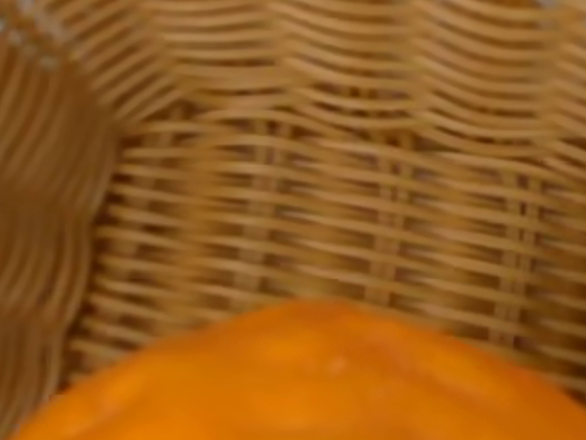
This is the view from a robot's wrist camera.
The spot at pixel <386, 142> is at a depth of 24.7 cm.
The camera sees the spot at pixel <322, 258> at a depth of 24.5 cm.
Relative to the camera, the spot at pixel <141, 120> sits at a depth of 25.3 cm.
The 3D distance between the spot at pixel <322, 258> and the spot at pixel <386, 142> comes to 3.0 cm.
The real-world distance between the spot at pixel <420, 220> and the spot at pixel <203, 315> is approximately 5.3 cm.
As far as I can tell, the spot at pixel <203, 315> is 24.5 cm from the camera.
The image puts the spot at pixel <521, 201> at a depth of 24.5 cm.
